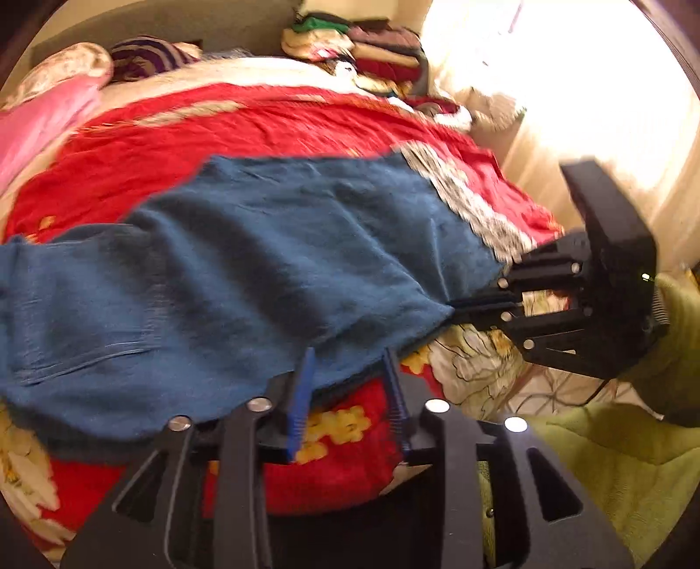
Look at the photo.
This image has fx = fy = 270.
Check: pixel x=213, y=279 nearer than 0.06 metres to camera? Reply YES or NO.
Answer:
NO
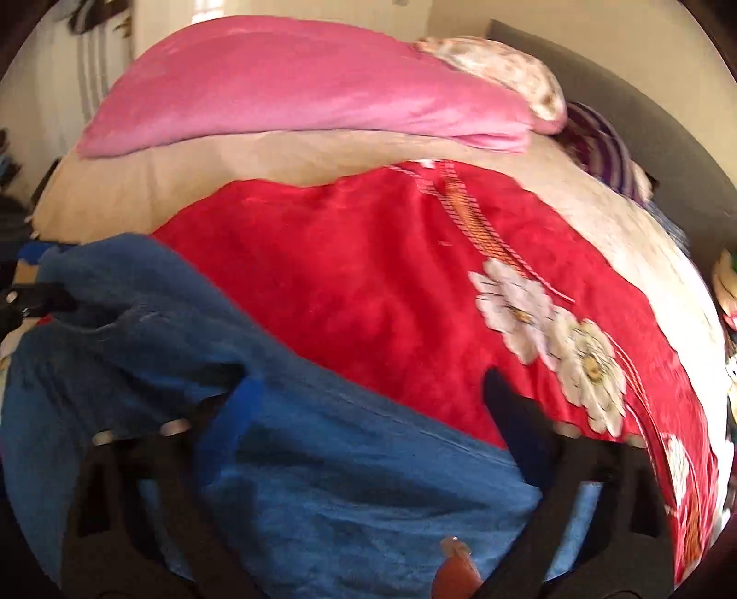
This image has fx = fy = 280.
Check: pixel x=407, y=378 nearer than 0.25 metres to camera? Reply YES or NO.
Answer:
YES
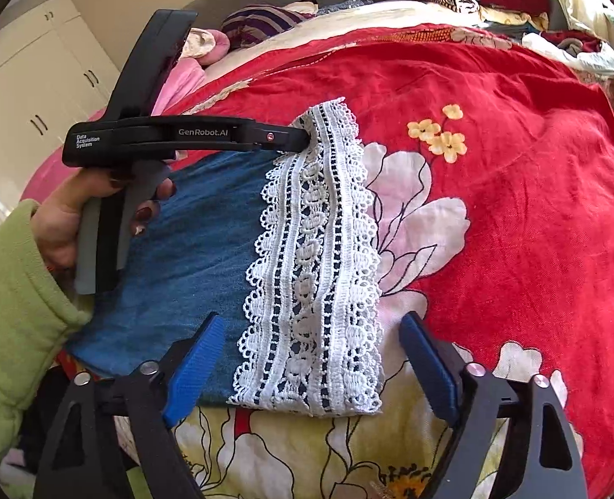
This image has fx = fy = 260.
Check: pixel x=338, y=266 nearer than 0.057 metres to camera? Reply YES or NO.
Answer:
NO
